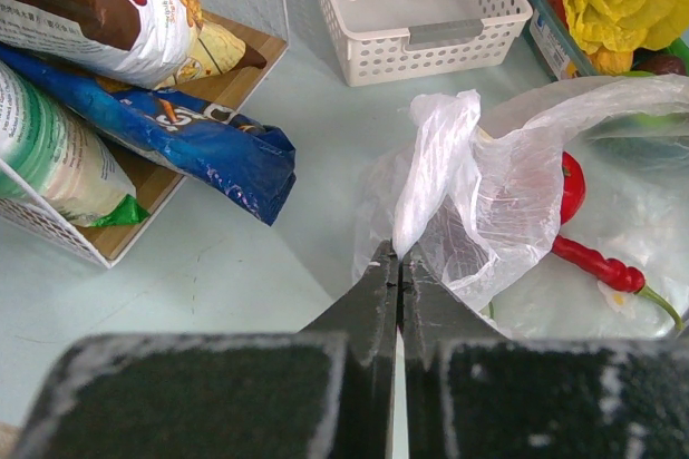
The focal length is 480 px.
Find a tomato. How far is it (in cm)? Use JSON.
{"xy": [576, 186], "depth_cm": 43.5}
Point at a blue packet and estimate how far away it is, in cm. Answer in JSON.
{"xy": [202, 140], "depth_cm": 35.3}
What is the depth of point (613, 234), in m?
0.474
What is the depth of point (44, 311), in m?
0.374
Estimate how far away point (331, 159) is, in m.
0.479
